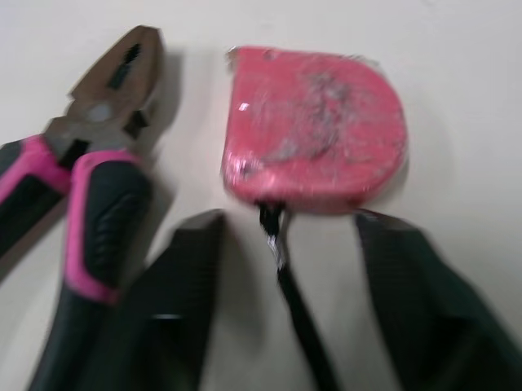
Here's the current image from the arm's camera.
The width across the pink tape measure seen at (314, 121) works out to six centimetres.
Relative to the camera, the pliers seen at (90, 155) sits at a depth of nine centimetres.
